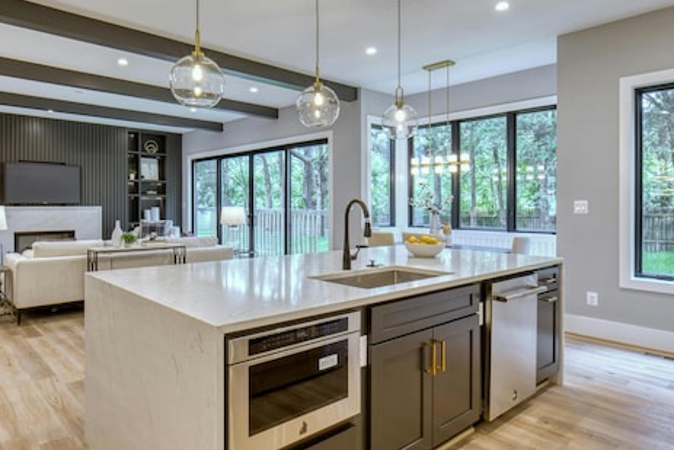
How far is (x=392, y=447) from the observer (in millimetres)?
2000

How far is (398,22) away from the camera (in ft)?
13.8

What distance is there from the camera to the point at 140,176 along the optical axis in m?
9.79

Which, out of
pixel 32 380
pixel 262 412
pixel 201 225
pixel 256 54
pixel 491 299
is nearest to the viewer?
pixel 262 412

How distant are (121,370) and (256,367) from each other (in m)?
0.78

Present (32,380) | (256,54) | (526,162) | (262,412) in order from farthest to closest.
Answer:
1. (526,162)
2. (256,54)
3. (32,380)
4. (262,412)

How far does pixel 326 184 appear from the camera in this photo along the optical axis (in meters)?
7.17

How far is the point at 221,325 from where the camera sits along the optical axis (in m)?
1.34

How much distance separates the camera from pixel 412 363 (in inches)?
81.2

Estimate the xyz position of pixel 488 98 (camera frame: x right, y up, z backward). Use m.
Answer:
(1.98, 1.68, -6.15)

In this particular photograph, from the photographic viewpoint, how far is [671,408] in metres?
2.94

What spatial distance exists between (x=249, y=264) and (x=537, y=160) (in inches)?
177

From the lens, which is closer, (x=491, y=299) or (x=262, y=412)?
(x=262, y=412)

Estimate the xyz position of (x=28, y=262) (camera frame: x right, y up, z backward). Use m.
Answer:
(-3.17, -0.39, -4.47)

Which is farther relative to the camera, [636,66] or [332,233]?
[332,233]

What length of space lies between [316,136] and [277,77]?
1.80m

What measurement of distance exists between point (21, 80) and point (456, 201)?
6.20m

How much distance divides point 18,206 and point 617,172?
358 inches

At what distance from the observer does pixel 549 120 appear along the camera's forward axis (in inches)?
227

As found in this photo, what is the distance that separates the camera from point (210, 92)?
2683mm

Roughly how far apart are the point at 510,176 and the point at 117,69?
5186 millimetres

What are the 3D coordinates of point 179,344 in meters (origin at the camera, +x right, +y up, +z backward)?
(-0.52, -0.40, -1.49)

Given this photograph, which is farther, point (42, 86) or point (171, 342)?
point (42, 86)
